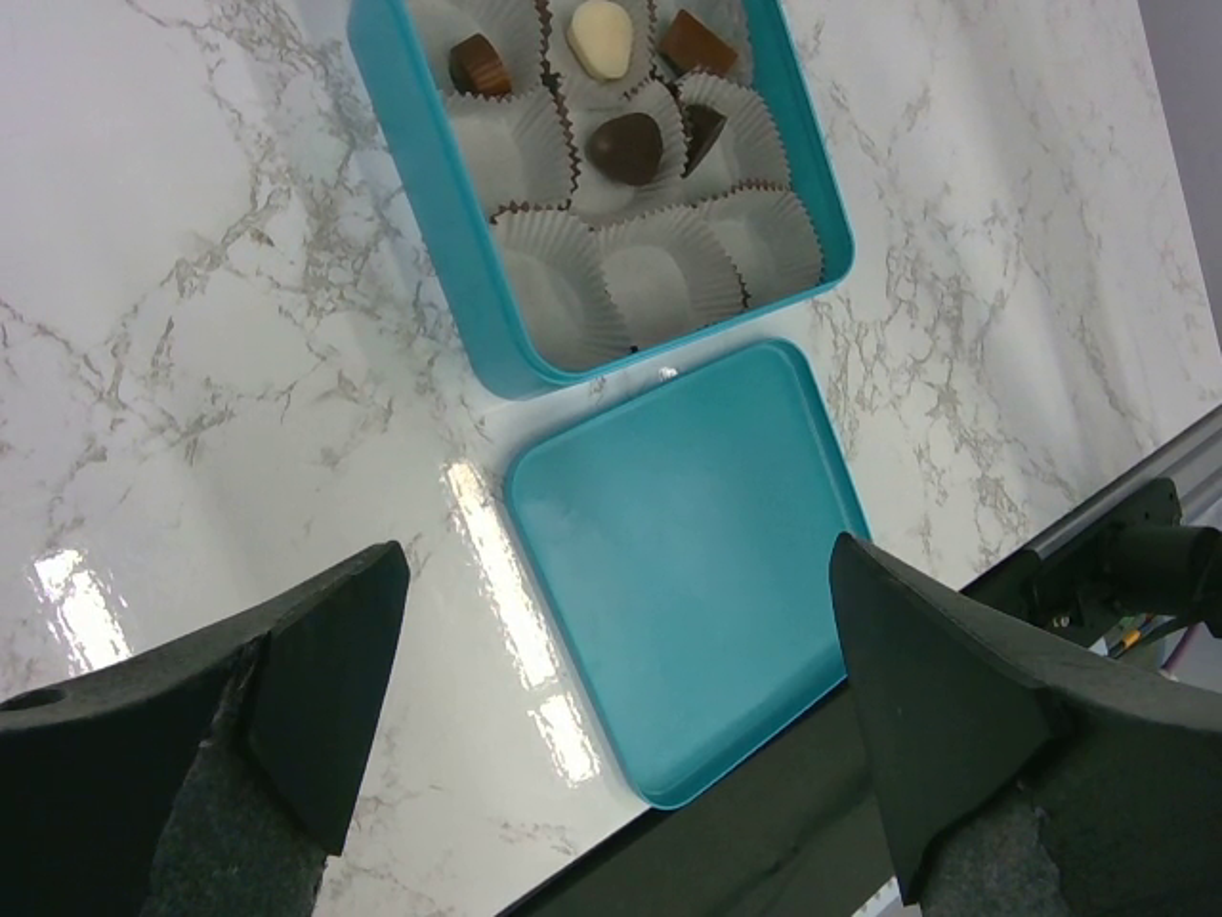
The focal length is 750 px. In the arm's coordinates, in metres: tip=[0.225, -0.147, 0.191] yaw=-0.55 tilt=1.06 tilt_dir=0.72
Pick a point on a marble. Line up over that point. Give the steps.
Marble: pixel (243, 400)
Spot straight below the gripper: (416, 547)
Error right in the picture ≈ -0.067 m
Error up in the picture ≈ 0.056 m
Picture right, in the arm's axes = (cos(yaw), sin(yaw)) = (cos(-0.55), sin(-0.55)) = (0.853, -0.523)
Picture up, in the arm's axes = (-sin(yaw), cos(yaw)) = (0.523, 0.853)
Move = error right · picture right + error up · picture up = -0.067 · (0.853, -0.523) + 0.056 · (0.523, 0.853) = (-0.028, 0.083) m
Goal = tip + move = (0.225, -0.147) + (-0.028, 0.083) = (0.197, -0.064) m
Length of the move = √((-0.028)² + 0.083²) = 0.088 m
Lined up to begin with (within 0.02 m)? 0.088 ≥ 0.02, so no
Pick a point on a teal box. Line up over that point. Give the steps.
Teal box: pixel (506, 362)
Spot straight below the gripper: (416, 547)
Error right in the picture ≈ 0.025 m
Error up in the picture ≈ 0.073 m
Picture right, in the arm's axes = (cos(yaw), sin(yaw)) = (cos(-0.55), sin(-0.55)) = (0.853, -0.523)
Picture up, in the arm's axes = (-sin(yaw), cos(yaw)) = (0.523, 0.853)
Move = error right · picture right + error up · picture up = 0.025 · (0.853, -0.523) + 0.073 · (0.523, 0.853) = (0.060, 0.049) m
Goal = tip + move = (0.225, -0.147) + (0.060, 0.049) = (0.285, -0.098) m
Length of the move = √(0.060² + 0.049²) = 0.077 m
Lined up to begin with (within 0.02 m)? 0.077 ≥ 0.02, so no
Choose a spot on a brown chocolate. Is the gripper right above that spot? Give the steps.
Brown chocolate: pixel (478, 67)
Spot straight below the gripper: (416, 547)
Error right in the picture ≈ 0.012 m
Error up in the picture ≈ 0.196 m
Picture right, in the arm's axes = (cos(yaw), sin(yaw)) = (cos(-0.55), sin(-0.55)) = (0.853, -0.523)
Picture up, in the arm's axes = (-sin(yaw), cos(yaw)) = (0.523, 0.853)
Move = error right · picture right + error up · picture up = 0.012 · (0.853, -0.523) + 0.196 · (0.523, 0.853) = (0.113, 0.161) m
Goal = tip + move = (0.225, -0.147) + (0.113, 0.161) = (0.338, 0.014) m
Length of the move = √(0.113² + 0.161²) = 0.197 m
Lined up (within 0.02 m)? 0.197 ≥ 0.02, so no
